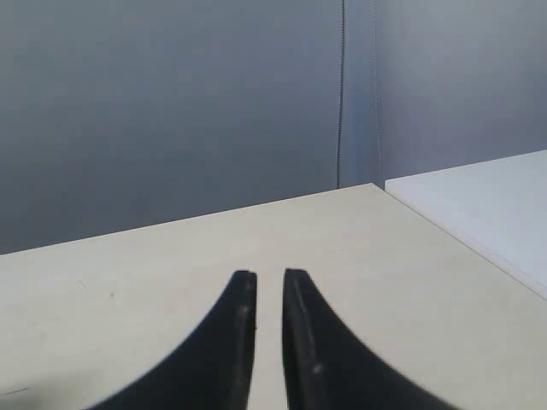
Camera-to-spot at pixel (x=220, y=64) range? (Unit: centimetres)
Close to 83.6 centimeters.
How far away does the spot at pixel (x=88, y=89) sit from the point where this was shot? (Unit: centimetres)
78.9 centimeters or so.
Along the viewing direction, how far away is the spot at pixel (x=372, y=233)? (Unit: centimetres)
Depth: 59.7 centimeters.
